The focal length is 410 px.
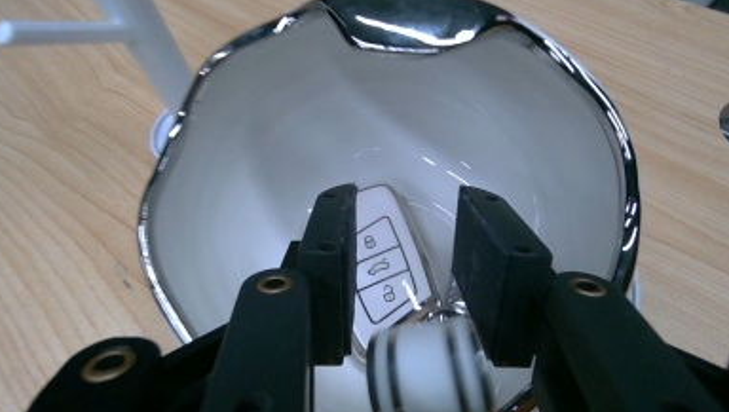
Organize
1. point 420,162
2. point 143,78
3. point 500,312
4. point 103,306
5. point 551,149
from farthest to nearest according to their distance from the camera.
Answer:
point 143,78 → point 103,306 → point 420,162 → point 551,149 → point 500,312

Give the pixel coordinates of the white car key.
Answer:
(384, 264)

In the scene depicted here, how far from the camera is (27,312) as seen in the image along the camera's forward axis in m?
0.20

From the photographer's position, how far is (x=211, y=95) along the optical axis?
127mm

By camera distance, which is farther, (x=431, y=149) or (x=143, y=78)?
(x=143, y=78)

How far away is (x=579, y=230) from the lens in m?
0.11

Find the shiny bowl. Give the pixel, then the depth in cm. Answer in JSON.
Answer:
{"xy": [627, 169], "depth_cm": 9.5}

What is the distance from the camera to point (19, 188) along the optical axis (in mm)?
242

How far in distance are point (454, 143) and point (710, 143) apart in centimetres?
16.0

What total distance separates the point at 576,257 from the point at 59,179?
0.27 m

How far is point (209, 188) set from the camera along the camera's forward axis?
0.14m

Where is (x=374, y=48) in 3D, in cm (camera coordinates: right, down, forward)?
(0.3, -3.8, 10.0)

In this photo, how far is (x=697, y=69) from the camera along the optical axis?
23.6 cm

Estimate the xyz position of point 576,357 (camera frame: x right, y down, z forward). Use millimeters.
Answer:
(30, 22, 58)

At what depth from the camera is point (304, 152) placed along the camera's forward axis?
0.548 ft

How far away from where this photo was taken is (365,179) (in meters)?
0.17

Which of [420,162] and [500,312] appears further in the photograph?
[420,162]

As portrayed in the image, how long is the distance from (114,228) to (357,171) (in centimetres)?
14.1

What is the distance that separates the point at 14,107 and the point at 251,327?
0.32m
